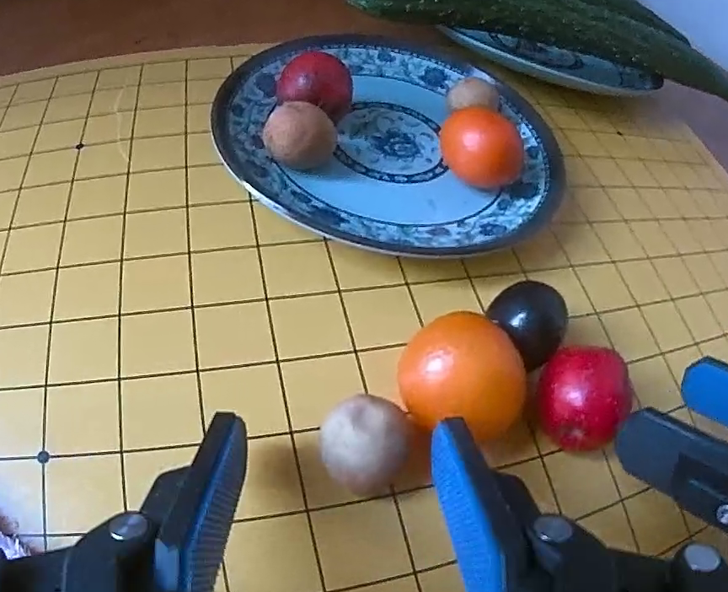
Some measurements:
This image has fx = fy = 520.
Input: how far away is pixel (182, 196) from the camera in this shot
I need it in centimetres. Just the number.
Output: 18.0
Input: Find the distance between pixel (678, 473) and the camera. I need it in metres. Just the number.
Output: 0.103
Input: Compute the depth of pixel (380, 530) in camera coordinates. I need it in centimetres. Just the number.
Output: 12.4
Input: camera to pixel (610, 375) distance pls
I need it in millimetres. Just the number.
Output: 129
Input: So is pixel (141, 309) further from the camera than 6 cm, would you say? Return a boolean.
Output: true
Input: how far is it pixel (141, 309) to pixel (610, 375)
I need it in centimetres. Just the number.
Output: 14.0
